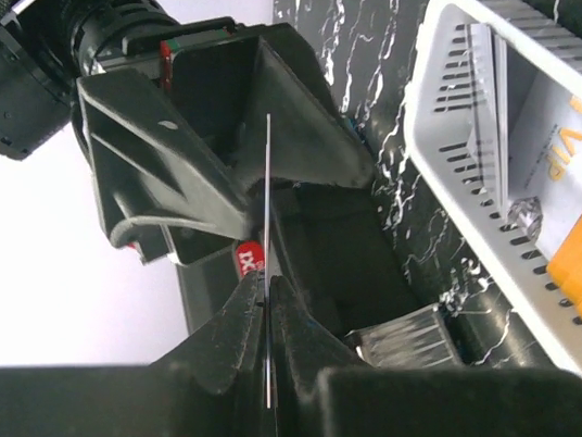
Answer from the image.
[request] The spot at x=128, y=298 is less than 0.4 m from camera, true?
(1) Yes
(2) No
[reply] 2
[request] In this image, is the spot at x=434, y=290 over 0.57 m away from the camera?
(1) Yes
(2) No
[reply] 2
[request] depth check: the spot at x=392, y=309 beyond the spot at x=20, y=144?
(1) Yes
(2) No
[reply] 1
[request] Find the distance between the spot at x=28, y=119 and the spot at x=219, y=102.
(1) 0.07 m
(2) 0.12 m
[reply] 2
